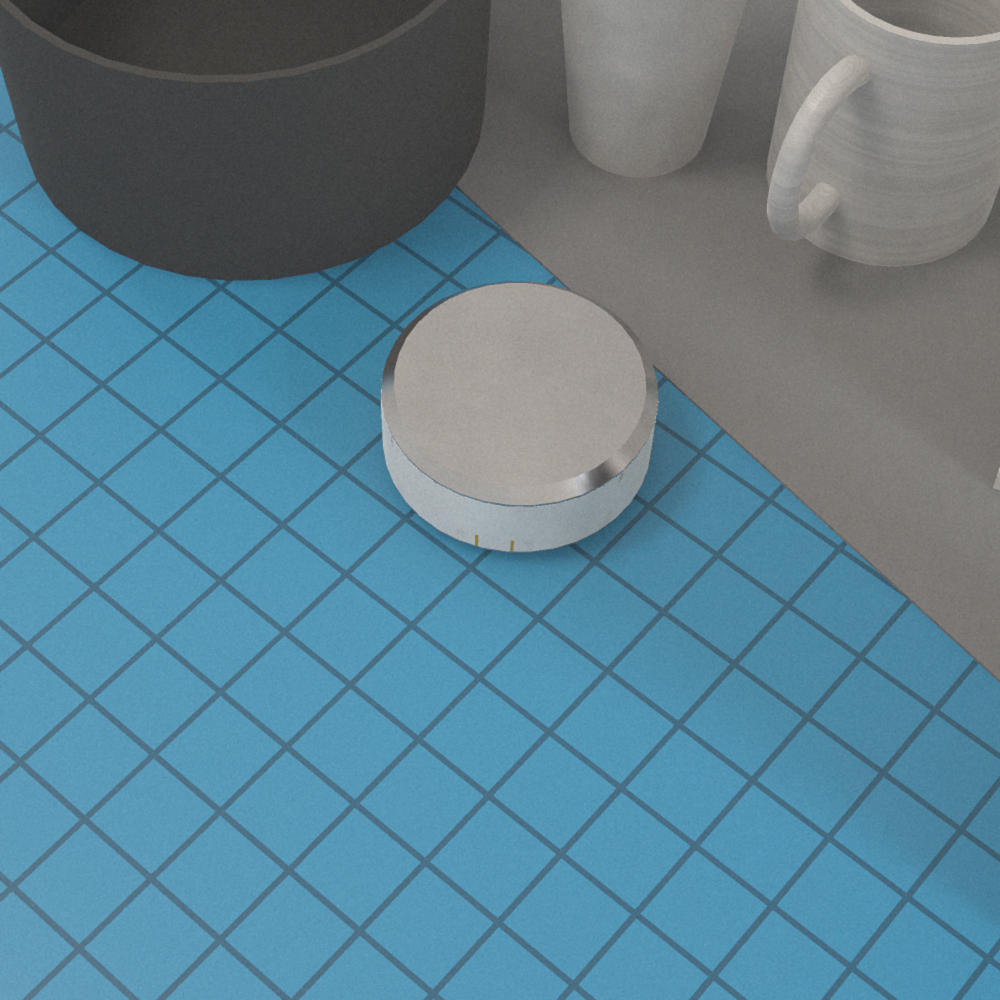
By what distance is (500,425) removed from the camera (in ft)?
1.986

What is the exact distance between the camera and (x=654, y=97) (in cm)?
66.7

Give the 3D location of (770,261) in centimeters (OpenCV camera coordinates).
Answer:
(9.2, -8.1, 68.7)

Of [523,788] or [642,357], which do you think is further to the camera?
[642,357]

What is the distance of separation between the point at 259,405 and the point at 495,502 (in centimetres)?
9.9

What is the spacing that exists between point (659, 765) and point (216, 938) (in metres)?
0.135

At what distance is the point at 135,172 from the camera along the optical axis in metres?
0.638

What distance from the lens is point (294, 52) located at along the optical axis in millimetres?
730

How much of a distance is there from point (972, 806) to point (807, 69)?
0.778 feet

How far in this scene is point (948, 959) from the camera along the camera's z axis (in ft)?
1.817

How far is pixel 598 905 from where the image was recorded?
1.838 ft

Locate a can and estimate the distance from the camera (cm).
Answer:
[518,416], 60.7 cm

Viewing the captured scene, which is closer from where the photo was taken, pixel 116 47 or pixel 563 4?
pixel 563 4

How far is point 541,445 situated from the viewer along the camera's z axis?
60.2 centimetres

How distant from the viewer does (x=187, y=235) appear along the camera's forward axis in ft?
2.160

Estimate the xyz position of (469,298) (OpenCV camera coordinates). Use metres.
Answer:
(-0.010, -0.063, 0.632)

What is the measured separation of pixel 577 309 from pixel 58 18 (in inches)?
9.44

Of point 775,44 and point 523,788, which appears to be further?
point 775,44
